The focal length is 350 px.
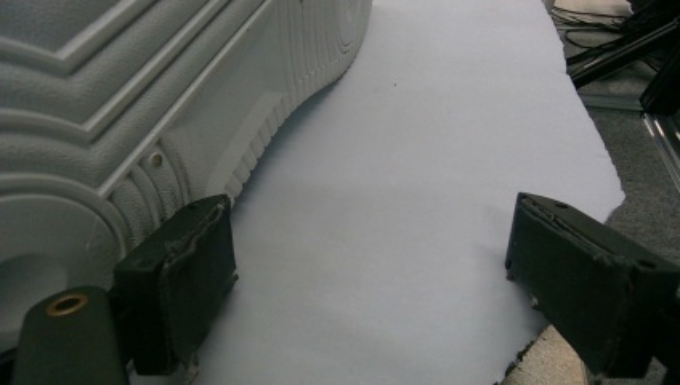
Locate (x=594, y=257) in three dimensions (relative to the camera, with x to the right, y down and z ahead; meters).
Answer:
(0.047, 0.012, 0.063)

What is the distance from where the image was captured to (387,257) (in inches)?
4.17

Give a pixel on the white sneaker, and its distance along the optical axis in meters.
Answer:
[121, 105], 0.065 meters

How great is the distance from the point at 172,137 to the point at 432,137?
98 mm

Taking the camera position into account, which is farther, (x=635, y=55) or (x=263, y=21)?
(x=635, y=55)

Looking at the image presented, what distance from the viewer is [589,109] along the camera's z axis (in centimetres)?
114.5

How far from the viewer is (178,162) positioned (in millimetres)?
81

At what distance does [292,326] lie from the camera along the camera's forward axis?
0.093m

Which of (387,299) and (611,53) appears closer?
(387,299)

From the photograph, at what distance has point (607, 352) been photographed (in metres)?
0.061

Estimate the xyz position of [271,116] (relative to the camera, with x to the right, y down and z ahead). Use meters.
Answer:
(-0.023, -0.026, 0.118)

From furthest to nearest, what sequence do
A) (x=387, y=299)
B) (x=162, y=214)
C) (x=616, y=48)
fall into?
(x=616, y=48) → (x=387, y=299) → (x=162, y=214)

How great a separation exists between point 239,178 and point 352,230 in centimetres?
3.9

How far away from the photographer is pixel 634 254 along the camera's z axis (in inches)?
2.40

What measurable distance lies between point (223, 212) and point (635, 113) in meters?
1.462

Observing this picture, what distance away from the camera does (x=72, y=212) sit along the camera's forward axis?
0.198 feet

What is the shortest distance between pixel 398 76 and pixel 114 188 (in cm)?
13.9

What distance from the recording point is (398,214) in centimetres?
11.6
